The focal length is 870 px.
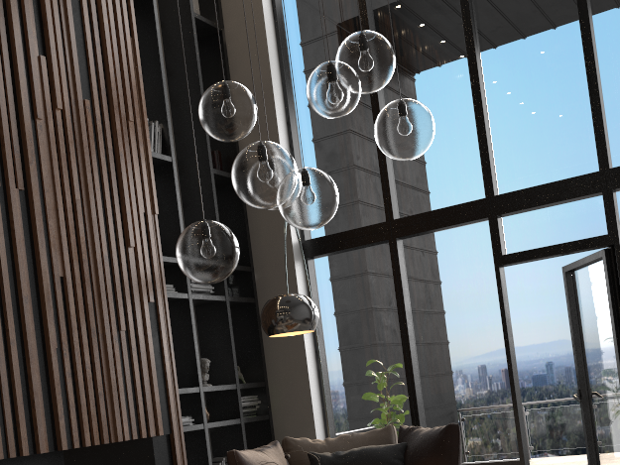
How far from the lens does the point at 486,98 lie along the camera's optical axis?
7.14 meters

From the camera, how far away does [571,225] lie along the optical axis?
263 inches

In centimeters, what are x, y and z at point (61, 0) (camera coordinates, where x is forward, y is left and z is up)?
(609, 166, 152)

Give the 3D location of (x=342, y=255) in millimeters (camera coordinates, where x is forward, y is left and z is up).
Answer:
(7625, -284, -204)

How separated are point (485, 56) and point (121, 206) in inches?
123

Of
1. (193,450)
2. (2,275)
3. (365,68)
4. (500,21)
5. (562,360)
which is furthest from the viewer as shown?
(562,360)

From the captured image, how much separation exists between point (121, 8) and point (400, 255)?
2.86 meters

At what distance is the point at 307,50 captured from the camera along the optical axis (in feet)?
26.3

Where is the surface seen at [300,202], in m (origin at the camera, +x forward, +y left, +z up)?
(3.31, 0.04, 0.11)

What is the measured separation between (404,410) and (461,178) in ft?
6.39

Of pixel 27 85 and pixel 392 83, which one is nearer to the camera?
pixel 27 85

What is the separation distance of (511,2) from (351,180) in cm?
185

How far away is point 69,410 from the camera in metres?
5.27

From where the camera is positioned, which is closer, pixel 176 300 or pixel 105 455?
pixel 105 455

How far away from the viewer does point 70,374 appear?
534cm

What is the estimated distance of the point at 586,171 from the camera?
6678mm

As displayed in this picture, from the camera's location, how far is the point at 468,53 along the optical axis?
7141 millimetres

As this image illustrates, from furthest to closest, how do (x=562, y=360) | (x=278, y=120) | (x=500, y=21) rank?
1. (x=562, y=360)
2. (x=278, y=120)
3. (x=500, y=21)

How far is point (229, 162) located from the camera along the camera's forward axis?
7.94 metres

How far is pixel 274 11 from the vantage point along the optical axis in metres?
8.11

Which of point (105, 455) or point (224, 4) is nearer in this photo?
point (105, 455)

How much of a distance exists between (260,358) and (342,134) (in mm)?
2065

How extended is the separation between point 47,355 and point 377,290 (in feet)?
10.2
